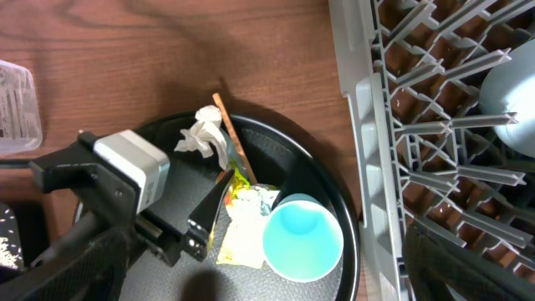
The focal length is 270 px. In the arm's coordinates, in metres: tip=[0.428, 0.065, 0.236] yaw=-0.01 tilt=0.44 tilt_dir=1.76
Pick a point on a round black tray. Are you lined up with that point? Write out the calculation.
Round black tray: pixel (287, 168)
Going straight down, the gripper lands at: (284, 178)
Gap right in the image ≈ 0.003 m
Gap up in the image ≈ 0.012 m
Image right, in the arm's axes = (cos(yaw), sin(yaw)) = (cos(-0.01), sin(-0.01)) = (1.000, -0.010)
Image up, in the arm's axes = (-sin(yaw), cos(yaw)) = (0.010, 1.000)
Move = gap right * image right + gap up * image up = 0.003 * (1.000, -0.010) + 0.012 * (0.010, 1.000) = (0.003, 0.012) m
New position = tip + move = (0.428, 0.065) + (0.003, 0.012) = (0.431, 0.077) m
Distance to move = sqrt(0.003^2 + 0.012^2) = 0.012 m
Lined up (within 0.02 m)? 0.012 < 0.02, so yes
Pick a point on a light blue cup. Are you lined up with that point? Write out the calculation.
Light blue cup: pixel (303, 237)
Going straight down, the gripper lands at: (284, 178)
Gap right in the image ≈ 0.024 m
Gap up in the image ≈ -0.068 m
Image right, in the arm's axes = (cos(yaw), sin(yaw)) = (cos(-0.01), sin(-0.01)) = (1.000, -0.010)
Image up, in the arm's axes = (-sin(yaw), cos(yaw)) = (0.010, 1.000)
Move = gap right * image right + gap up * image up = 0.024 * (1.000, -0.010) + (-0.068) * (0.010, 1.000) = (0.023, -0.068) m
New position = tip + move = (0.428, 0.065) + (0.023, -0.068) = (0.451, -0.003) m
Distance to move = sqrt(0.023^2 + (-0.068)^2) = 0.072 m
Lined up (within 0.02 m)? 0.072 >= 0.02, so no
